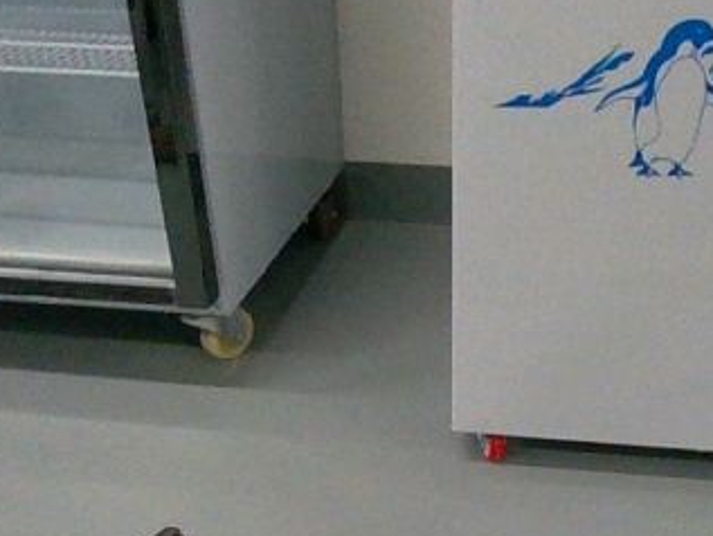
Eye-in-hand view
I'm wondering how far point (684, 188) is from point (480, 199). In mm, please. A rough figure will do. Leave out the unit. 171
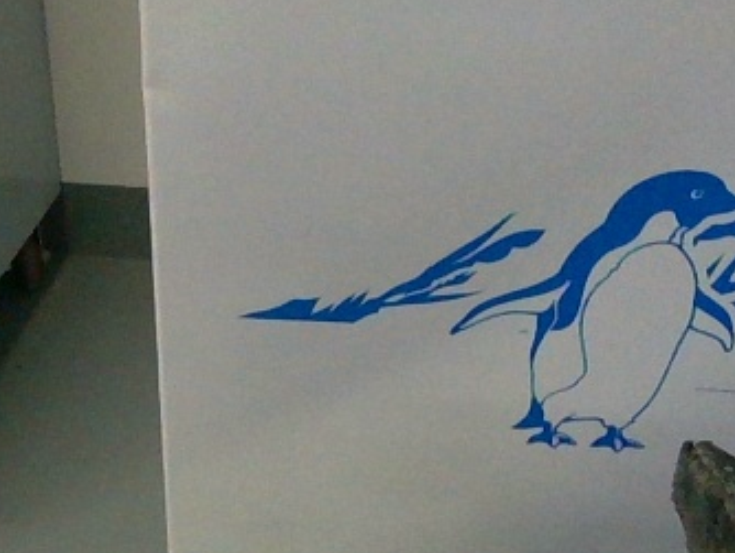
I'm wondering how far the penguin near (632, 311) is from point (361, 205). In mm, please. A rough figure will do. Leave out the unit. 109
